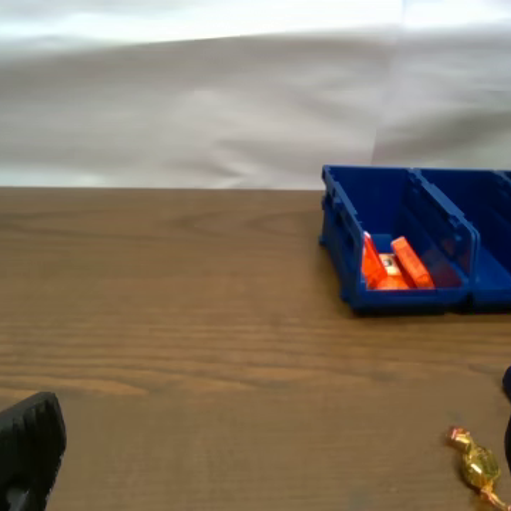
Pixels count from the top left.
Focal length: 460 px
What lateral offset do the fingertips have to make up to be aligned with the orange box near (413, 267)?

The TCP must translate sideways to align with the orange box near (413, 267), by 106 millimetres right.

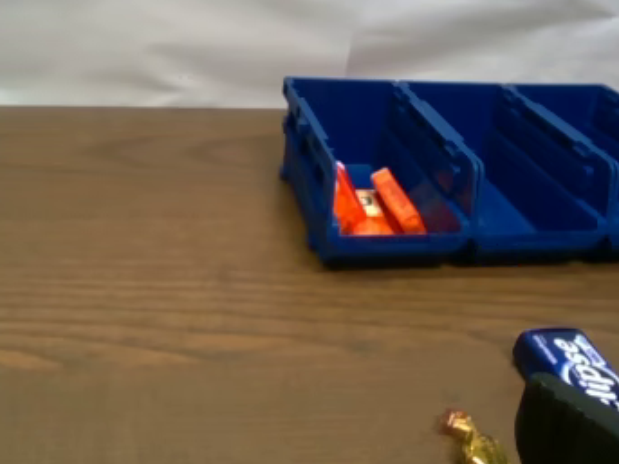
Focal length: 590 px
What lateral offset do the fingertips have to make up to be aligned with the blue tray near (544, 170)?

The TCP must translate sideways to align with the blue tray near (544, 170), by 225 millimetres right.

